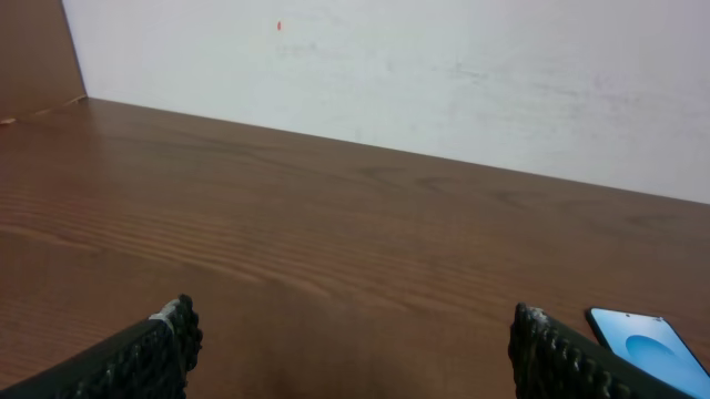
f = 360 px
The phone left of the gripper?
No

How far does the phone lie from the point of view of this shot? I need it in cm. Number only.
31.6

